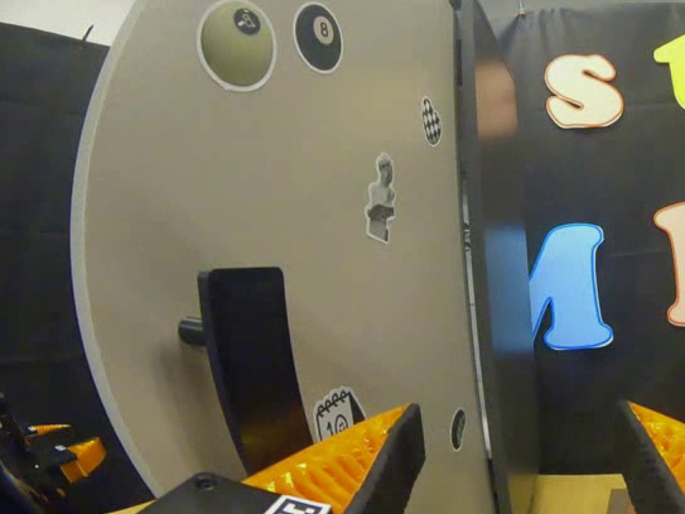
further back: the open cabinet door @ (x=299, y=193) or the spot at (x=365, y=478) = The open cabinet door @ (x=299, y=193)
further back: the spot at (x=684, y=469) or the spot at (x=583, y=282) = The spot at (x=583, y=282)
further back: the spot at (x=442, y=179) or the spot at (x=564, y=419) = The spot at (x=564, y=419)
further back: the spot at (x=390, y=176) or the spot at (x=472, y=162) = The spot at (x=472, y=162)
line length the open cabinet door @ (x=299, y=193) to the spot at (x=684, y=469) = 7 inches
